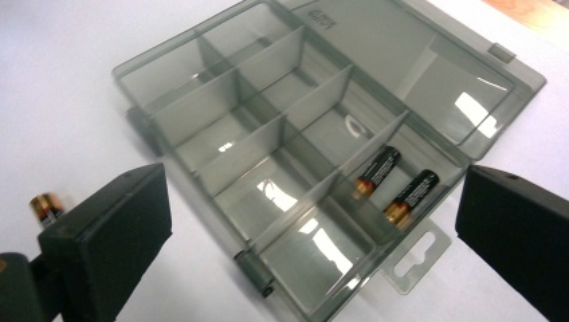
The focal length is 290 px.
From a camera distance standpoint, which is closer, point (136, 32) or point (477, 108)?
point (477, 108)

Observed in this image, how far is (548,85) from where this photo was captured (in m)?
0.245

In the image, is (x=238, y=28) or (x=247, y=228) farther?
(x=238, y=28)

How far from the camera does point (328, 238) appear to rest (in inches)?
7.36

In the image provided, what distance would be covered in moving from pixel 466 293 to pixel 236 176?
0.526ft

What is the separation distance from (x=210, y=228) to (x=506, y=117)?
24.2 cm

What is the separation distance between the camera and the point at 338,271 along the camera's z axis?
7.03 inches

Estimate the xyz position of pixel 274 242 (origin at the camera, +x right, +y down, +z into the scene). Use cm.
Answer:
(-0.6, 5.1, 18.4)

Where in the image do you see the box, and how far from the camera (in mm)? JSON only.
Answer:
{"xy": [269, 134], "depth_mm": 184}

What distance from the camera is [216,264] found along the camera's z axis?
179 mm

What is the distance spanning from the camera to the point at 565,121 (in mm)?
230

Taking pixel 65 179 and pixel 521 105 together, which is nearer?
pixel 65 179

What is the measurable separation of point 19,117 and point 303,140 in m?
0.217

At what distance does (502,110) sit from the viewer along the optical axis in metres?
0.233

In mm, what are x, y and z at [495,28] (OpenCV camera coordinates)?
(201, -125, 275)

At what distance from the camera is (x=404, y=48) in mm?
258

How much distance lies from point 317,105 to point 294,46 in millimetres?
52

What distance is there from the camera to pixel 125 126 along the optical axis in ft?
0.718
